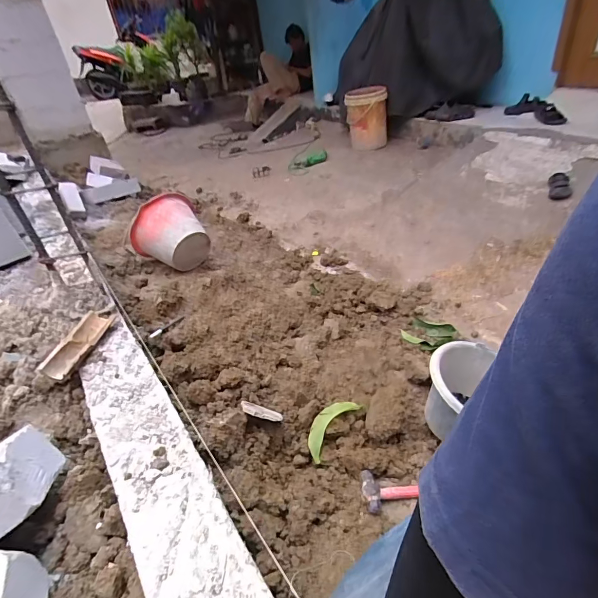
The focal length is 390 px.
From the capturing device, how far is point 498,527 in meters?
0.159

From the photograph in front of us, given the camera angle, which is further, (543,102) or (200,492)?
(543,102)

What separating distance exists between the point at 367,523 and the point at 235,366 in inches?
18.47

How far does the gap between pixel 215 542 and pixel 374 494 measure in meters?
0.322

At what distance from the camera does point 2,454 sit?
0.585m

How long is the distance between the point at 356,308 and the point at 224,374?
61.6cm

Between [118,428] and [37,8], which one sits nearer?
[118,428]

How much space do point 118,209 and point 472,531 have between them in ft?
6.824

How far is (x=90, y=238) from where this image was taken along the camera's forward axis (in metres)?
1.708

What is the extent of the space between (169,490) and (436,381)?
1.748 feet

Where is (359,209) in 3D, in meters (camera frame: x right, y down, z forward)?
(0.326, -0.455, 2.074)

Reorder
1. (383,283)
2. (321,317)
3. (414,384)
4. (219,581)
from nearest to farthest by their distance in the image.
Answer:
(219,581), (414,384), (321,317), (383,283)

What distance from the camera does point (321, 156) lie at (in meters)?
2.606

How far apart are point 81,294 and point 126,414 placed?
1.516 feet

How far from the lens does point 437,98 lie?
7.625 ft

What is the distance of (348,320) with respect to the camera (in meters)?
1.278

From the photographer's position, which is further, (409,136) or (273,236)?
(409,136)

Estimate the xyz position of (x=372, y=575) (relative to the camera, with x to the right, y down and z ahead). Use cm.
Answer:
(9.2, 34.7, 44.1)

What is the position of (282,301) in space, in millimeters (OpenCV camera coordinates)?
(-53, 17, 1383)

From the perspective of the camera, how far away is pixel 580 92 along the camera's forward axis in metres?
1.922

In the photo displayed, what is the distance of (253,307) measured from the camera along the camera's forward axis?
132.1 centimetres

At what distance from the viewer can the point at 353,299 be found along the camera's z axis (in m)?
1.396

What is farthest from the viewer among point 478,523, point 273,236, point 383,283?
point 273,236
